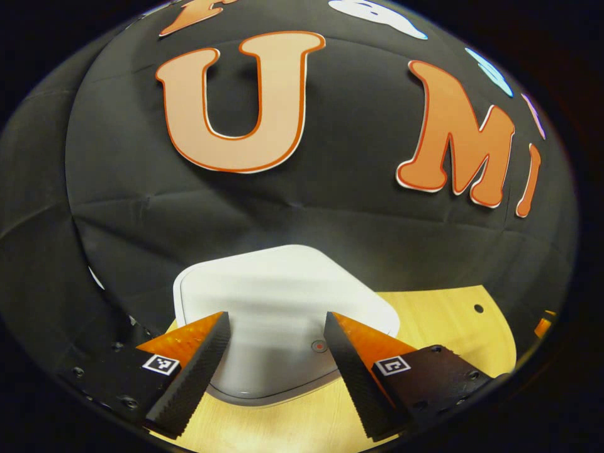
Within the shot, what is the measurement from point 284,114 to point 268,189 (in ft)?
0.389

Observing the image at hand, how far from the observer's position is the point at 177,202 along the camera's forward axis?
27.7 cm

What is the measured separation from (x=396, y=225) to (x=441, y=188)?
0.350 feet

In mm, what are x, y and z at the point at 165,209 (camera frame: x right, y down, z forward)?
(-228, -34, 281)

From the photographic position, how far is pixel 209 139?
22.0 centimetres

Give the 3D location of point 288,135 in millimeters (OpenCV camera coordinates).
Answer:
(-14, -128, 226)

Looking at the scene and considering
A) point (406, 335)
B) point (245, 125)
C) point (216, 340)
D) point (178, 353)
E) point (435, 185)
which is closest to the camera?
point (178, 353)

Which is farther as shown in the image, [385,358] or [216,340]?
[216,340]

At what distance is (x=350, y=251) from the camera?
1.128 feet

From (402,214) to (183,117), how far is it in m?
0.361

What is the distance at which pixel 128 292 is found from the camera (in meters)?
0.392

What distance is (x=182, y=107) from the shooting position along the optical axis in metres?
0.189

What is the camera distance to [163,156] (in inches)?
9.10

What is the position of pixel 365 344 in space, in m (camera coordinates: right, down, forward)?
(0.042, 0.081, 0.100)

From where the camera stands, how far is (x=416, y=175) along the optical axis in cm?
25.4

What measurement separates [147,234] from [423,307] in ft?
2.254

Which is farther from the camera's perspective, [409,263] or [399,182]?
[409,263]

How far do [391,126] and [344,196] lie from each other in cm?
13.3

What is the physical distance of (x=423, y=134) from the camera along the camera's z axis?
21.3 centimetres

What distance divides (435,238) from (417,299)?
0.250m

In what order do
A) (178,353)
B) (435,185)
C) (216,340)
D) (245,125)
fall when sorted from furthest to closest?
(435,185) > (245,125) > (216,340) > (178,353)

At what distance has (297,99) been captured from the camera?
0.649 feet

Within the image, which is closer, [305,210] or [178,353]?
[178,353]
